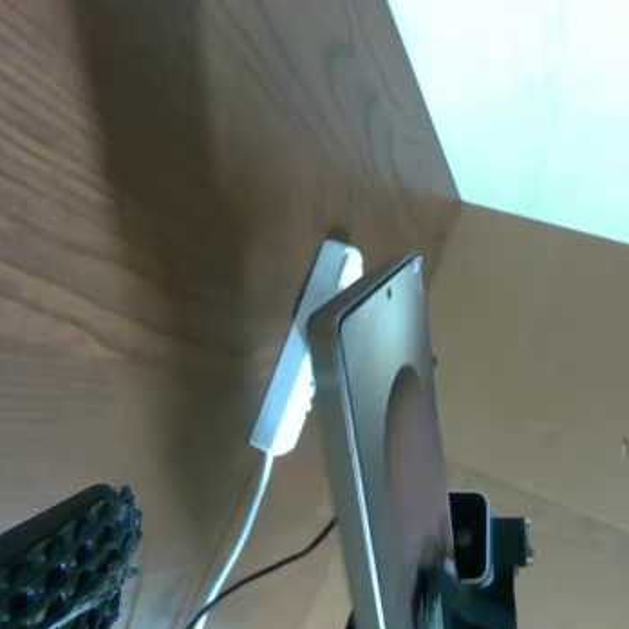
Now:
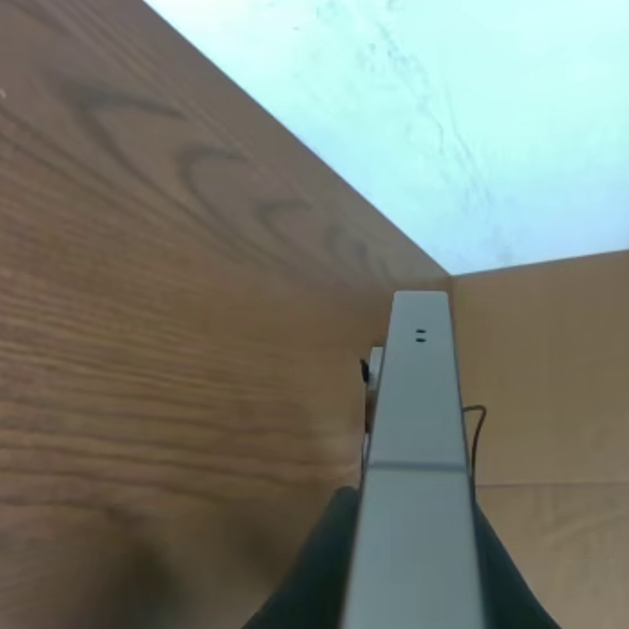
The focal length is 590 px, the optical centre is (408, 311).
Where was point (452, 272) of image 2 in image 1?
[464, 197]
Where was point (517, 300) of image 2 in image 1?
[521, 258]
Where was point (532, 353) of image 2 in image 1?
[511, 322]
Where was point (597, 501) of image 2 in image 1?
[510, 507]
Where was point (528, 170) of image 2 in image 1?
[621, 90]
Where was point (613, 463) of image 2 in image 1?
[546, 475]
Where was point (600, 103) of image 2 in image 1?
out of view
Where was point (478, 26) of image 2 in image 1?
out of view
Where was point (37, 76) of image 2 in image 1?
out of view
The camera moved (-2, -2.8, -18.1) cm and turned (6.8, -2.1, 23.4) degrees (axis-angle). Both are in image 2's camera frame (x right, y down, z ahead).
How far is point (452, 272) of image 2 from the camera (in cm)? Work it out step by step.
Match in image 1: (464, 197)
Lens distortion: small
Corrected for the turn = (464, 197) rotated by (-6.8, 2.1, -23.4) degrees = (449, 249)
Parallax in y = 249 − 272 = -23 px
Pixels from centre = 249 − 311 = -62 px
Depth = (focal length × move down − pixels from centre × move ahead) / parallax = (590 × (-2.8) − (-62) × (-18.1)) / (-23) = (-1652 − 1122.2) / (-23) = -2774.2 / (-23) = 120.6 cm
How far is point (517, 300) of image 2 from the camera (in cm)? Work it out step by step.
Match in image 1: (521, 258)
Lens distortion: small
Corrected for the turn = (521, 258) rotated by (-6.8, 2.1, -23.4) degrees = (526, 281)
Parallax in y = 281 − 300 = -19 px
Pixels from centre = 281 − 311 = -30 px
Depth = (focal length × move down − pixels from centre × move ahead) / parallax = (590 × (-2.8) − (-30) × (-18.1)) / (-19) = (-1652 − 543) / (-19) = -2195 / (-19) = 115.5 cm
